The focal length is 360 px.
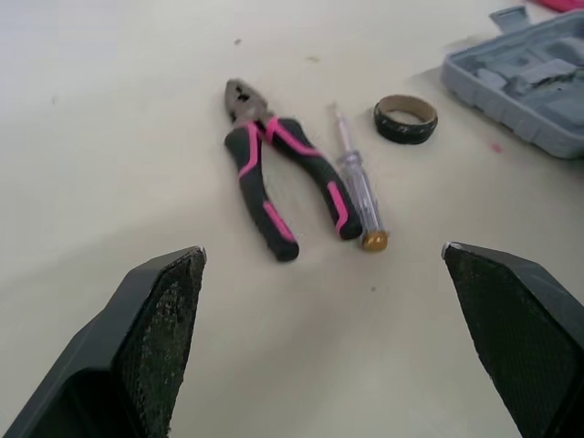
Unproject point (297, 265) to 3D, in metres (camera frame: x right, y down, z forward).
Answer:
(0.002, 0.021, 0.170)

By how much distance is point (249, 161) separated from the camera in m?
0.196

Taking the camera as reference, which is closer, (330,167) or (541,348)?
(541,348)

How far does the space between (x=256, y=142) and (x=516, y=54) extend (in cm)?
22.8

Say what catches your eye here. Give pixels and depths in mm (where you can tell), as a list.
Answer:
- clear screwdriver (358,196)
- pliers (251,175): 188 mm

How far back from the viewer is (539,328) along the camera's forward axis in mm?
65

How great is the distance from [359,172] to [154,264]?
14.5cm

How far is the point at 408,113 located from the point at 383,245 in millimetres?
119

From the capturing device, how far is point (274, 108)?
25.1 cm

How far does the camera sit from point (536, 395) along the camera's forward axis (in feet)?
0.218

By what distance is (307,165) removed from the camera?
0.200 m

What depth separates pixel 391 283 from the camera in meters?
0.166

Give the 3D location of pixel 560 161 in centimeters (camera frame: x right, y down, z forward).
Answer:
(16.5, -3.8, 22.1)

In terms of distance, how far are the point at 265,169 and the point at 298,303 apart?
0.085 metres

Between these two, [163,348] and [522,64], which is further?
[522,64]

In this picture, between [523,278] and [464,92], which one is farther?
[464,92]

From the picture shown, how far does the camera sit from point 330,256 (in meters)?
0.174

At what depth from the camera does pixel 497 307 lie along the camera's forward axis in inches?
3.08
